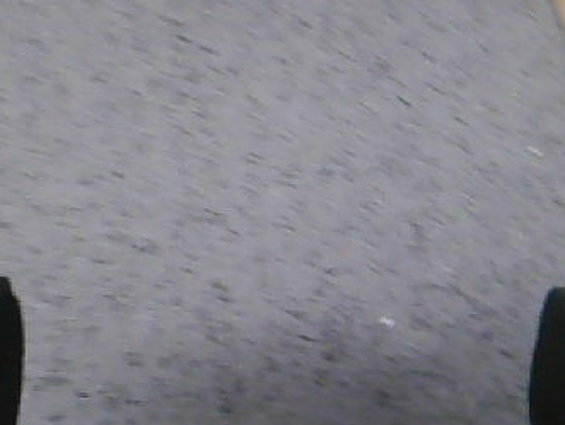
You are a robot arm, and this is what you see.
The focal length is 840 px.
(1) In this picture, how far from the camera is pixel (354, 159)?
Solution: The camera is 28.3 centimetres from pixel (354, 159).
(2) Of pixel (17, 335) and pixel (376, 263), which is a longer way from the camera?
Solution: Pixel (376, 263).
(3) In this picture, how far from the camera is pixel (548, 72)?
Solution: It's roughly 29.5 centimetres from the lens.
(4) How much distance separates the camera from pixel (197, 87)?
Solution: 29.3 centimetres from the camera.
